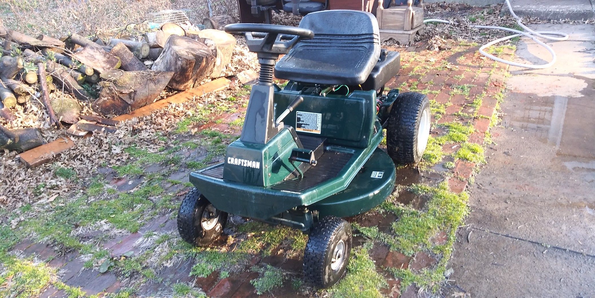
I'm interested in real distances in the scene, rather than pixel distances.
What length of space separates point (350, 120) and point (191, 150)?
2.05 m

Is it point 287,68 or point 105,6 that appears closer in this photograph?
point 287,68

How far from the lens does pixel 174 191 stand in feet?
11.6

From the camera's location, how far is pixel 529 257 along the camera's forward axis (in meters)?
2.56

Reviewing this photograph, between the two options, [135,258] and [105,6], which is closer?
[135,258]

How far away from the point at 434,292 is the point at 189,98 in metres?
4.38

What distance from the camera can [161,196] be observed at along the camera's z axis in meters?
3.48

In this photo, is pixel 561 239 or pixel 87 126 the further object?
pixel 87 126

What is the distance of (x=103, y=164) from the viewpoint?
4.13 meters

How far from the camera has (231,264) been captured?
263 centimetres

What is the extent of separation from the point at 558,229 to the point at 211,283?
2320mm

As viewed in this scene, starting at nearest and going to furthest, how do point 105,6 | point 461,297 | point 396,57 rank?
point 461,297 < point 396,57 < point 105,6

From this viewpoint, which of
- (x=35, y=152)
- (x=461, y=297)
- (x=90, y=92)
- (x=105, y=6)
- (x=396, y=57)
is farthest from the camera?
(x=105, y=6)

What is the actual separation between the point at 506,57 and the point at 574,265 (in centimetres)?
480

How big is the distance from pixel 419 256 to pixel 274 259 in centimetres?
92

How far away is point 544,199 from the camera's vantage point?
10.2ft

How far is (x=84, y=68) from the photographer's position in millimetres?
5238

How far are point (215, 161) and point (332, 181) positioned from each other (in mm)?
1858

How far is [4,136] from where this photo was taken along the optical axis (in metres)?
4.09

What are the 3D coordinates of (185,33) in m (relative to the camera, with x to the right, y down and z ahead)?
(-1.82, -1.88, 6.68)

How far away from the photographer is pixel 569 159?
3.61m

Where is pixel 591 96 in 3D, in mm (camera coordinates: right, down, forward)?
(3424, -612, 4801)

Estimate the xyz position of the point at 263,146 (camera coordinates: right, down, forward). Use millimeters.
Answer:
(-190, -12, 2268)
